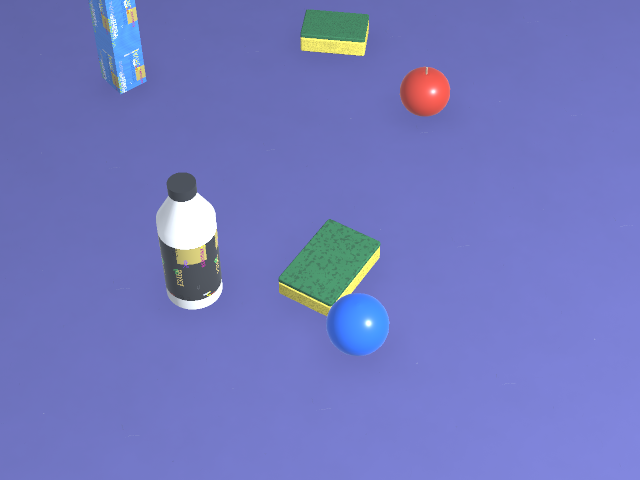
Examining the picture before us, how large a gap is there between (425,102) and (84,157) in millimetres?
430

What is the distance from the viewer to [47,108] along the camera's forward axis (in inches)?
60.39

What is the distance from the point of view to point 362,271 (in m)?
1.32

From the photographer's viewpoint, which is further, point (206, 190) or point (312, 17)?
point (312, 17)

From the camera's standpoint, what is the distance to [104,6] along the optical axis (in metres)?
1.45

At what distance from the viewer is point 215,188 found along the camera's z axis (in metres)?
1.44

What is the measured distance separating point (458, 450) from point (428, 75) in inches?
20.14

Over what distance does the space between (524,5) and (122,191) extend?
64.2 cm

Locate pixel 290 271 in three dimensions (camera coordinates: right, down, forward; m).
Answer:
(-0.033, 0.035, 1.311)

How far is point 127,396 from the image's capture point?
1232 millimetres

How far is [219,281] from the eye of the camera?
130.8 centimetres

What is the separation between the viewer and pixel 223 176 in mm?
1449

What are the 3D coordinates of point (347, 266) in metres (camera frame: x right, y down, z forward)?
(0.030, 0.029, 1.316)

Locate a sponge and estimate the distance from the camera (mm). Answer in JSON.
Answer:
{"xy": [334, 32], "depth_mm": 1590}

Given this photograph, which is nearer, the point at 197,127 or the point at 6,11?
the point at 197,127

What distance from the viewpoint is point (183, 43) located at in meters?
1.62

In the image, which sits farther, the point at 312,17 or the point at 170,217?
the point at 312,17

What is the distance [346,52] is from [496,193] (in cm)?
31.5
